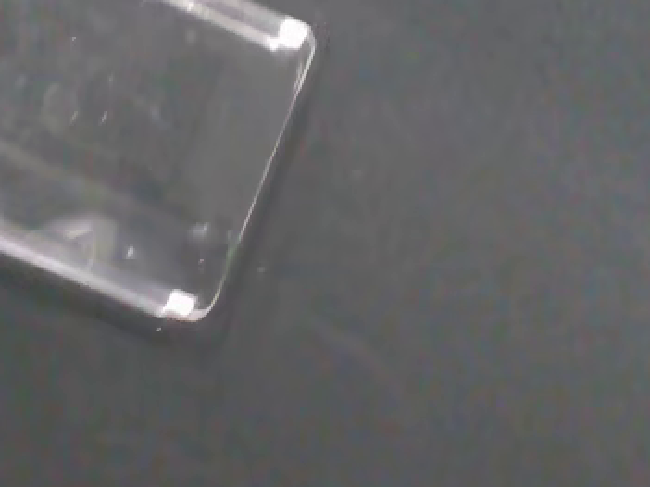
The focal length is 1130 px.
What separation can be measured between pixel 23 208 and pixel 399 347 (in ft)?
0.372

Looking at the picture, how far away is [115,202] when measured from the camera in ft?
1.044

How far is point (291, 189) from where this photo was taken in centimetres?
33.5

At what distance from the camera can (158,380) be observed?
30.8cm

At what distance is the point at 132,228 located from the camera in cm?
31.7

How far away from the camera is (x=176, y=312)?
314 millimetres

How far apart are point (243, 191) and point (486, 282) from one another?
78mm

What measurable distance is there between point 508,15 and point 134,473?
18.9cm

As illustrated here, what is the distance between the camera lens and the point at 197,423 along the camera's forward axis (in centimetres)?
30.7

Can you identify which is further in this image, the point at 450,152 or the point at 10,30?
the point at 450,152

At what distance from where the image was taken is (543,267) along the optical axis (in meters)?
0.347

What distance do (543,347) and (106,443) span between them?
132mm

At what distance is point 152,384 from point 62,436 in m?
0.027

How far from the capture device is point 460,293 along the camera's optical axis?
33.8cm

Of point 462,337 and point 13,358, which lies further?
point 462,337

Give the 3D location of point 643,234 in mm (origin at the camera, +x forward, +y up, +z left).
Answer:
(359, 3, -100)

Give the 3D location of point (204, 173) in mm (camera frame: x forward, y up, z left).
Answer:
(327, 20, 35)

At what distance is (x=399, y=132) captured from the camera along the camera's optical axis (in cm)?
34.9

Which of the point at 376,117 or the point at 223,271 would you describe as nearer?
the point at 223,271

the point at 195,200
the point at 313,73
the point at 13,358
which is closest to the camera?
the point at 13,358

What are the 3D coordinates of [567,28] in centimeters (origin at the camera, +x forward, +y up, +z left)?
(37.5, 7.1, -7.9)

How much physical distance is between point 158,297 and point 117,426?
0.123ft

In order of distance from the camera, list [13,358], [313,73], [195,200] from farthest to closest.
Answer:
[313,73], [195,200], [13,358]
